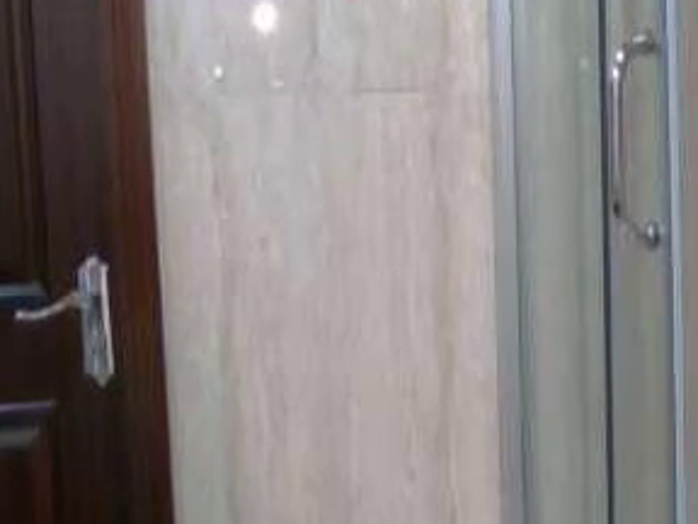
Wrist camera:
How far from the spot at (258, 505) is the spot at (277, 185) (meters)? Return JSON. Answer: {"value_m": 0.37}
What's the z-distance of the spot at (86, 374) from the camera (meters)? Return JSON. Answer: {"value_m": 1.30}
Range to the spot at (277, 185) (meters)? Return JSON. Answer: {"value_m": 1.22}
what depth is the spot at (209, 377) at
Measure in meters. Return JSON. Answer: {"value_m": 1.21}
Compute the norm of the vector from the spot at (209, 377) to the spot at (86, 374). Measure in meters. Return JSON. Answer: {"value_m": 0.22}
